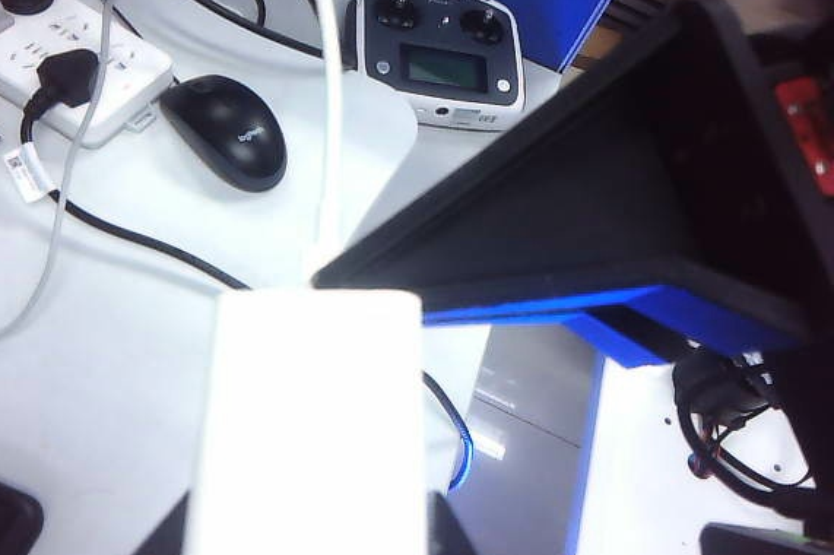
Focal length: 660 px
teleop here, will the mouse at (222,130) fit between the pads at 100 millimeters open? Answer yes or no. Yes
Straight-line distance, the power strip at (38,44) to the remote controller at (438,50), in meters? 0.342 meters
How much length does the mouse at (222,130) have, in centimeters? 10.1 centimeters
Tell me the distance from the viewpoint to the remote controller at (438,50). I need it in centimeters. 63.5 centimeters
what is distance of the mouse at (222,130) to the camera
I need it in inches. 18.2 inches
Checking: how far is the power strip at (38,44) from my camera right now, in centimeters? 47.3 centimeters
